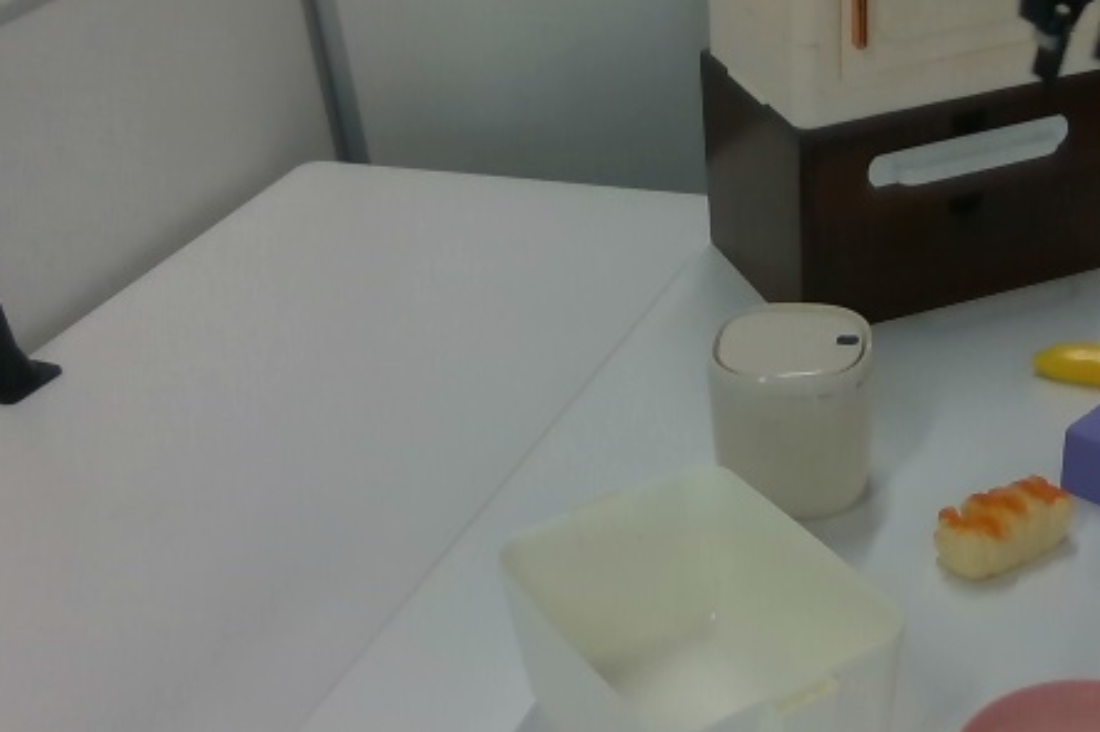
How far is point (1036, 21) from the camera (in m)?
1.035
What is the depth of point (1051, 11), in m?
1.025
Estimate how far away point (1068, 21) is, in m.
1.041
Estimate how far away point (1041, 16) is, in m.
1.026
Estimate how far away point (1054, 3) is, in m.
1.021
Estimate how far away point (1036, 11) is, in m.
1.036
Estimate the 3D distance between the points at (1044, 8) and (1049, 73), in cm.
6.3
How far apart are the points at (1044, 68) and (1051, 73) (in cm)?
0.8
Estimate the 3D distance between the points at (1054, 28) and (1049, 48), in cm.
1.5
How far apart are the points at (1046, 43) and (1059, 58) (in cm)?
1.5
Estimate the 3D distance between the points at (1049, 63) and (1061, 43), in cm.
1.7
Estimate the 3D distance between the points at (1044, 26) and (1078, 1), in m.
0.029
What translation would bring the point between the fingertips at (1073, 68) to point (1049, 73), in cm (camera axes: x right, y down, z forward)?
-2.3, 1.1, -2.2
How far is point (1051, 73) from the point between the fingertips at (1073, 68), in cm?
3.5
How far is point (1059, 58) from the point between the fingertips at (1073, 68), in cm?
3.9
